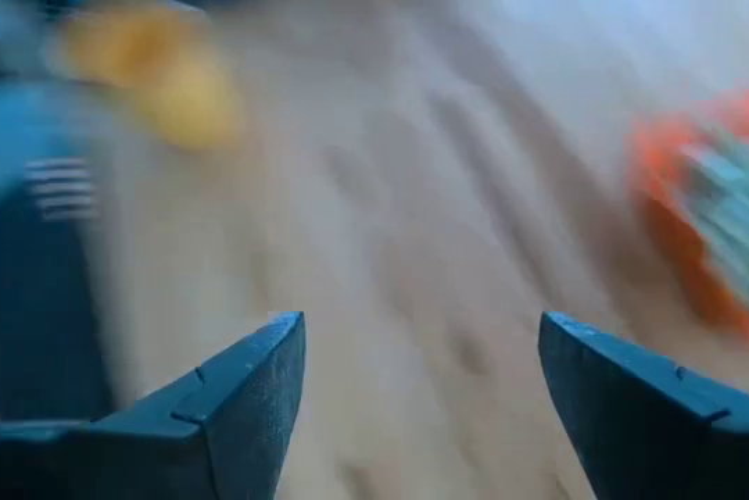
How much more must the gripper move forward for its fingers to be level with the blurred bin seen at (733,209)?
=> 0.17 metres
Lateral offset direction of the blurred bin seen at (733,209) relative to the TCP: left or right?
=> right
